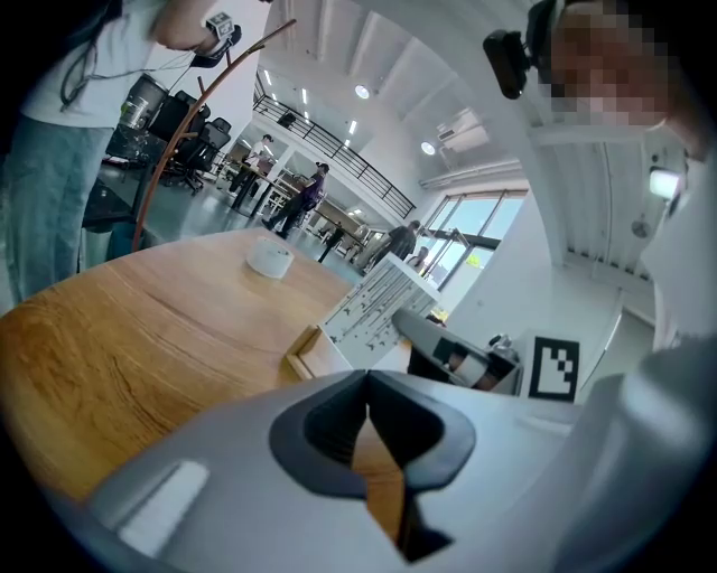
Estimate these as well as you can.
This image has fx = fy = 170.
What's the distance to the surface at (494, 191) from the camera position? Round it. 3.5 m
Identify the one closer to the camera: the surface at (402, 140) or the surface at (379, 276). the surface at (379, 276)
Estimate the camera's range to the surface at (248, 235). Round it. 0.5 m
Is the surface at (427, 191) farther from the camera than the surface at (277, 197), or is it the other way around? the surface at (427, 191)
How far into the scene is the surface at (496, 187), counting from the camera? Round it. 3.3 m
